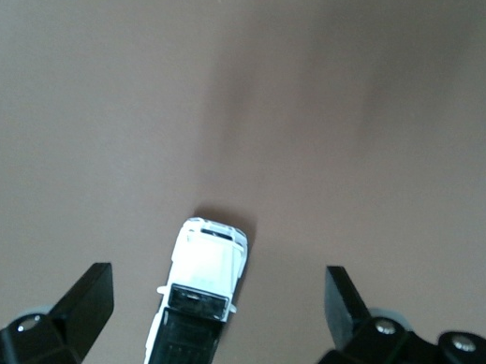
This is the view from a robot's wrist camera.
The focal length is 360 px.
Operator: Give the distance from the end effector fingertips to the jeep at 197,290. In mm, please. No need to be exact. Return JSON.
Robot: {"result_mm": 102}
